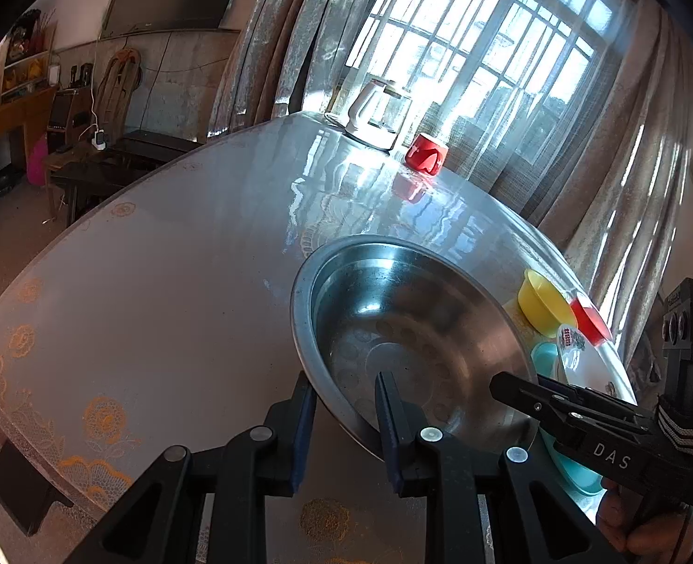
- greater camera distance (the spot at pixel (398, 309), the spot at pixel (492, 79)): spot at pixel (492, 79)
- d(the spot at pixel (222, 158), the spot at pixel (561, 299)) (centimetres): 54.0
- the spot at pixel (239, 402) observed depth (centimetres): 13.9
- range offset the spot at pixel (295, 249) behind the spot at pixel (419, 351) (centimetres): 4.0
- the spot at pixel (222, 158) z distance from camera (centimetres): 34.0
